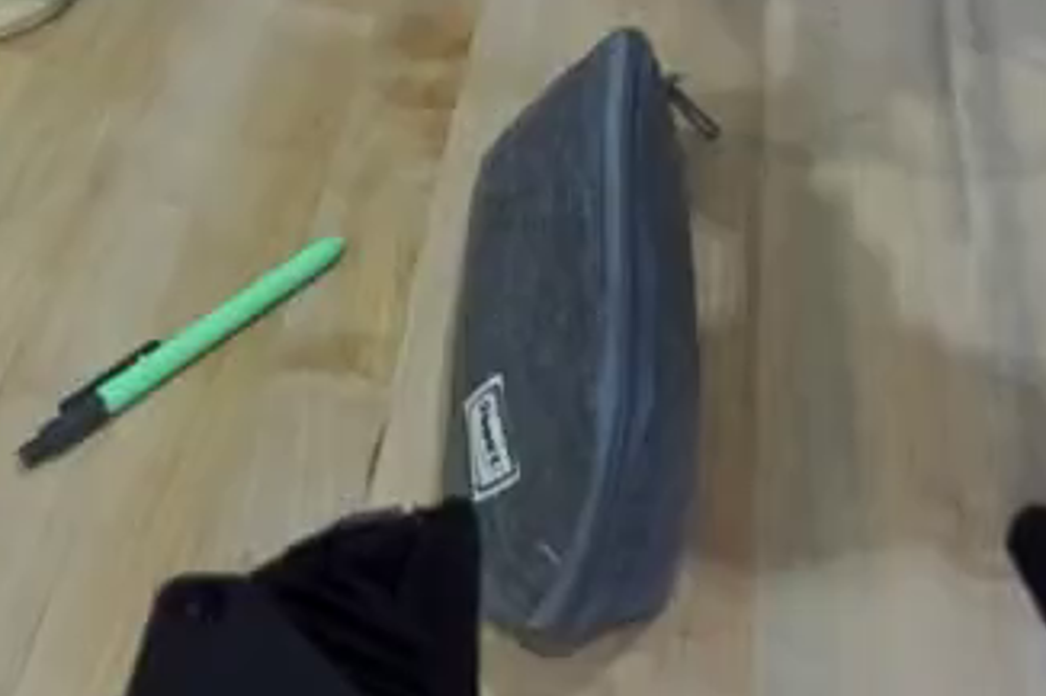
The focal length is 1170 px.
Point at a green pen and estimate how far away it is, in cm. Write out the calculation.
Location: (126, 383)
Edges: (20, 454), (342, 249)
Size in the image = sqrt((342 - 20)^2 + (454 - 249)^2) = 382 px
Real size: about 14.2 cm
Depth = focal length * real size / size in the image = 1170 * 14.2 / 382 = 43.5 cm
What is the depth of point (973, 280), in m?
0.483
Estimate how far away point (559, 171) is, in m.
0.386
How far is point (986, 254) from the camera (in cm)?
49.2
